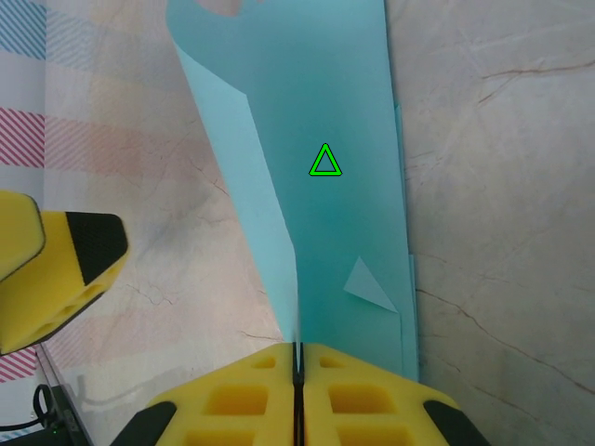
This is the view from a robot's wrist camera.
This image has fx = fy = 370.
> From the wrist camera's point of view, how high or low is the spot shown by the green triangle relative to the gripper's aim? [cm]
up 4.2 cm
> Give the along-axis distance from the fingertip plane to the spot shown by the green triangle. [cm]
3.8 cm
